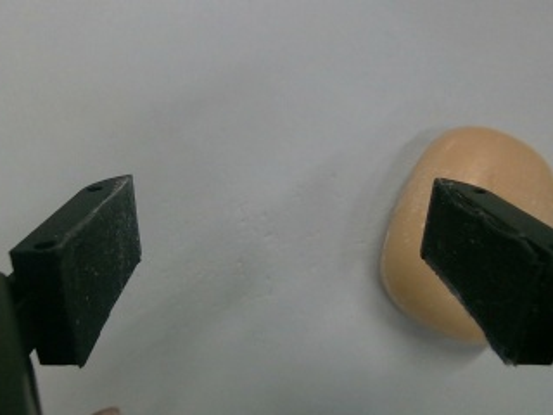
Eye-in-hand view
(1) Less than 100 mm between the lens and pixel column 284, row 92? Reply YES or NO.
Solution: NO.
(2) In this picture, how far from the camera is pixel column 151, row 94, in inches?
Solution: 7.2
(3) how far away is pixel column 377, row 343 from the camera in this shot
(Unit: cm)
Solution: 14.8
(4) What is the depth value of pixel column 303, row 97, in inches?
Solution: 7.5
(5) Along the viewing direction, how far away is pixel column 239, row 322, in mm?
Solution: 146
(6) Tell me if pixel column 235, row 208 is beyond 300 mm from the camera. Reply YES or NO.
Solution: NO.
